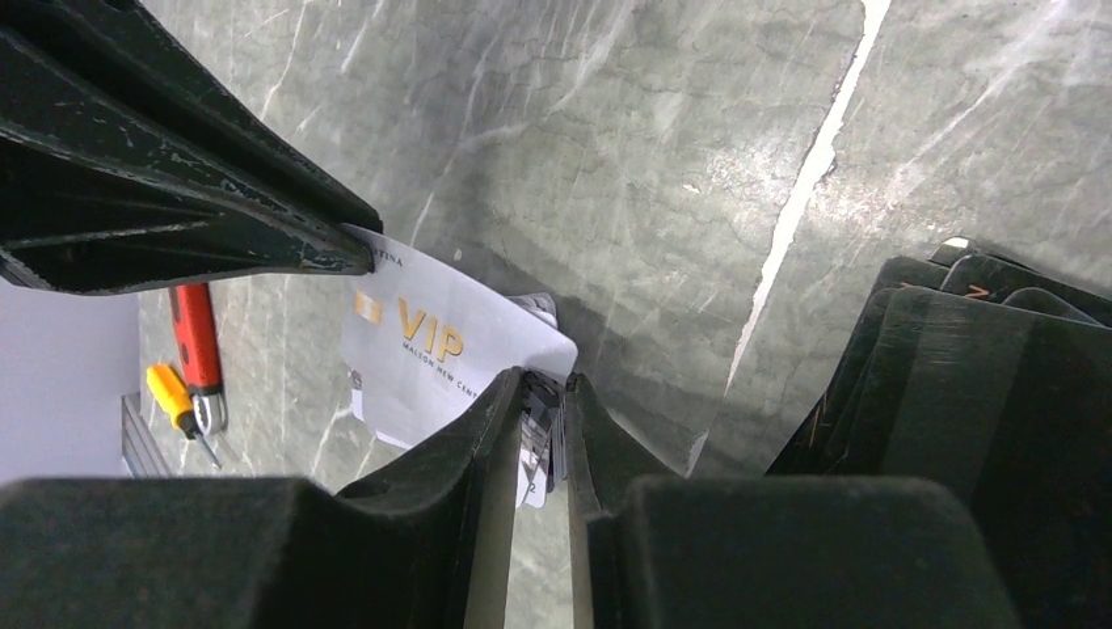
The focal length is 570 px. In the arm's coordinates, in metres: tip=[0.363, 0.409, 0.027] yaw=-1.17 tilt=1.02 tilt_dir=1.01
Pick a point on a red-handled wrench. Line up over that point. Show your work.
Red-handled wrench: at (190, 304)
Where the gripper would land: (544, 383)
Gap right in the picture ≈ -0.310 m
Gap up in the picture ≈ 0.003 m
Picture right, in the arm's axes = (cos(yaw), sin(yaw)) = (cos(-1.17), sin(-1.17)) = (0.390, -0.921)
Picture up, in the arm's axes = (-sin(yaw), cos(yaw)) = (0.921, 0.390)
Move = gap right · picture right + gap up · picture up = -0.310 · (0.390, -0.921) + 0.003 · (0.921, 0.390) = (-0.118, 0.287) m
Target = tip + move = (0.363, 0.409) + (-0.118, 0.287) = (0.245, 0.696) m
Distance to move = √((-0.118)² + 0.287²) = 0.310 m
Lined up before the move (within 0.02 m)? 0.310 ≥ 0.02, so no
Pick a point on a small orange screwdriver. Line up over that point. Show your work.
Small orange screwdriver: at (164, 383)
Where the gripper would land: (544, 383)
Gap right in the picture ≈ -0.392 m
Gap up in the picture ≈ -0.060 m
Picture right, in the arm's axes = (cos(yaw), sin(yaw)) = (cos(-1.17), sin(-1.17)) = (0.390, -0.921)
Picture up, in the arm's axes = (-sin(yaw), cos(yaw)) = (0.921, 0.390)
Move = gap right · picture right + gap up · picture up = -0.392 · (0.390, -0.921) + (-0.060) · (0.921, 0.390) = (-0.208, 0.338) m
Target = tip + move = (0.363, 0.409) + (-0.208, 0.338) = (0.155, 0.747) m
Distance to move = √((-0.208)² + 0.338²) = 0.397 m
Lined up before the move (within 0.02 m)? 0.397 ≥ 0.02, so no
